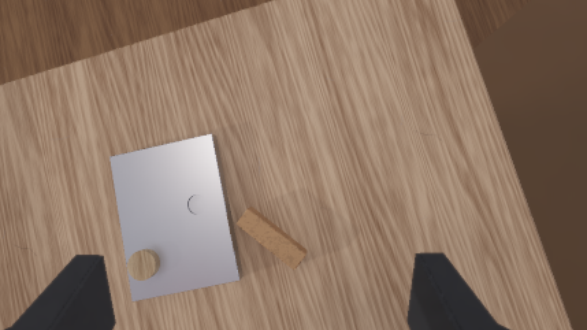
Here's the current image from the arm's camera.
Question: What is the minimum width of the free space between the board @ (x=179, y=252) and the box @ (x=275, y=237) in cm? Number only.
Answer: 0.7

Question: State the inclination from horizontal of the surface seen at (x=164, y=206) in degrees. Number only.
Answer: 0

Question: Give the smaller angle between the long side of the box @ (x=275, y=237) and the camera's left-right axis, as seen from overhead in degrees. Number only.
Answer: 37

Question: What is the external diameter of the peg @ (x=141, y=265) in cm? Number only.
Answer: 2.3

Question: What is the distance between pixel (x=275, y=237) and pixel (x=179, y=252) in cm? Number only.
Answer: 8.0

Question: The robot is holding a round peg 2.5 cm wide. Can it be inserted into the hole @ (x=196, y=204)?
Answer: No.

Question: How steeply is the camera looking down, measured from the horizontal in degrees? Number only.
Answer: 86

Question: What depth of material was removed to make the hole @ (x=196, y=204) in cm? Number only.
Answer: 0.4

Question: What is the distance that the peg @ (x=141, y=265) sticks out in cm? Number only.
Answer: 0.9

